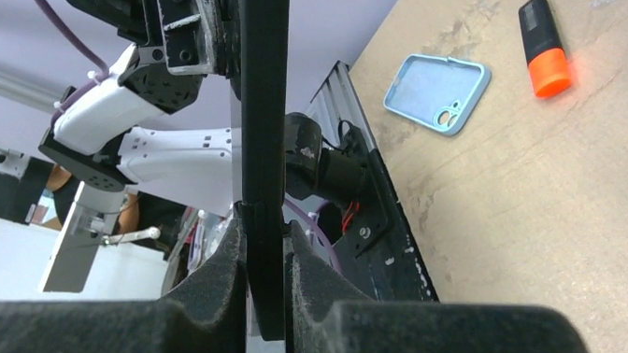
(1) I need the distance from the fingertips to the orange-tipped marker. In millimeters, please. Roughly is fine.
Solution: That's about 294 mm.
